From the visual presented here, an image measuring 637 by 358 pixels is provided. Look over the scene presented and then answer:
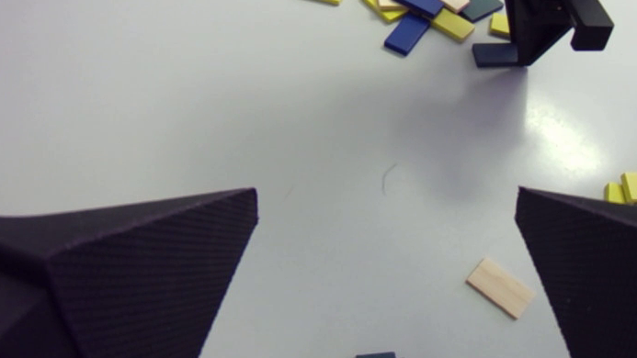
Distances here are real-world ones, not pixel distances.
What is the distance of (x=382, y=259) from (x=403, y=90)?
0.415 feet

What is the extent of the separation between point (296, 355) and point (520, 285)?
5.33 inches

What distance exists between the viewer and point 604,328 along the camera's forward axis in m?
0.066

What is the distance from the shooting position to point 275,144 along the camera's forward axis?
287 millimetres

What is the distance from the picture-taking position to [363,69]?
30.8 cm

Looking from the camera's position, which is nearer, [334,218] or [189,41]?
[334,218]

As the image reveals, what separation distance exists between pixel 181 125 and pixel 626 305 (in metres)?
0.296

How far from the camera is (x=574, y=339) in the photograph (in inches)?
3.09

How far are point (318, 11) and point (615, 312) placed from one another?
1.087ft

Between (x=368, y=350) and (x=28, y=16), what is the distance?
50.1 centimetres

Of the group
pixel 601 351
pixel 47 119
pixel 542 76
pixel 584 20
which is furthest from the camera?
pixel 47 119

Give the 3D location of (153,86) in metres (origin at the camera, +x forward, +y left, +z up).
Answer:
(0.321, 0.138, 0.070)

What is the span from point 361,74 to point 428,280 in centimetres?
15.9

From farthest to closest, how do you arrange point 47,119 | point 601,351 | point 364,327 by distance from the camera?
point 47,119 → point 364,327 → point 601,351

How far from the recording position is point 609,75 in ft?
0.922

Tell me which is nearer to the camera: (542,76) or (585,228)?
(585,228)

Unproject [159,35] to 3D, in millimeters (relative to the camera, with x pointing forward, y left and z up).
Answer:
(348, 150, 123)

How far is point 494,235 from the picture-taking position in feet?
0.795

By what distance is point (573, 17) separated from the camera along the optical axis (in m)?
0.184

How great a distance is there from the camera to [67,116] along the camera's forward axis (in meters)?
0.319

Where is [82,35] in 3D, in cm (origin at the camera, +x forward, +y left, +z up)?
(36.2, 24.9, 13.0)

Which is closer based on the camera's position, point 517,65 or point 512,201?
point 512,201

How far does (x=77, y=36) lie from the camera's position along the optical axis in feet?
1.191
